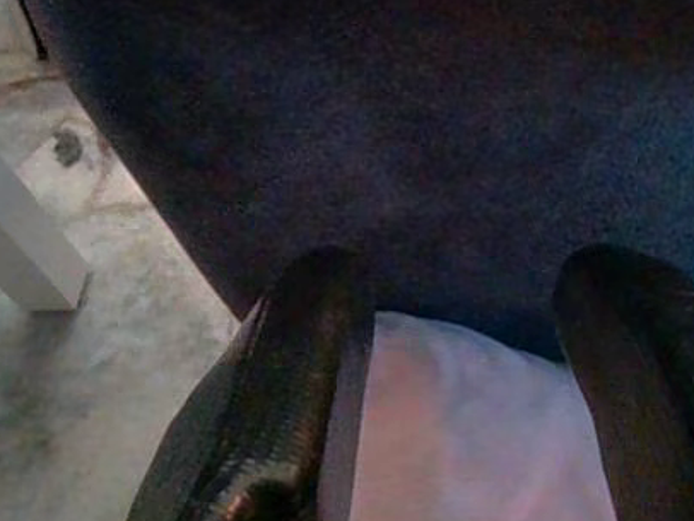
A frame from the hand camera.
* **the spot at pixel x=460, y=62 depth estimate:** 0.169 metres
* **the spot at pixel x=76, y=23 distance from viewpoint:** 0.175 metres
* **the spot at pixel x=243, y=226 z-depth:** 0.244 metres
